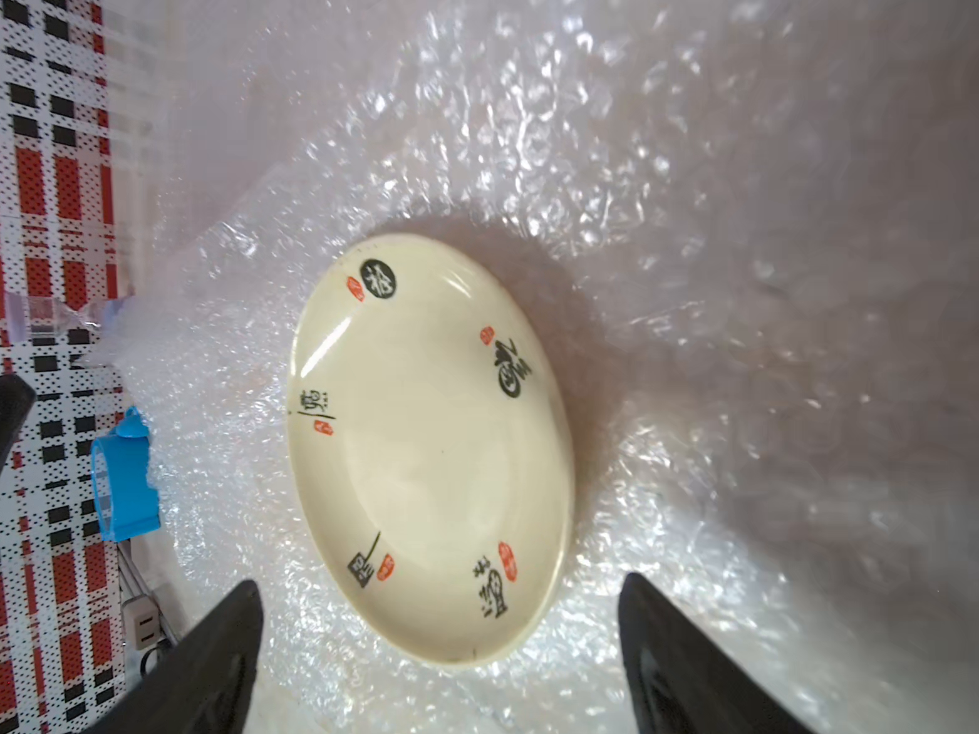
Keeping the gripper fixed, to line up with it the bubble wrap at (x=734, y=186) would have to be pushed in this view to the left.
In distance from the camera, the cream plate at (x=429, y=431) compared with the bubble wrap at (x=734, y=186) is farther.
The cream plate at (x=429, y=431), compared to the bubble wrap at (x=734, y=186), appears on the left side in the image.
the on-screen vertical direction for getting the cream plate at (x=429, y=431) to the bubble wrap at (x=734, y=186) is up
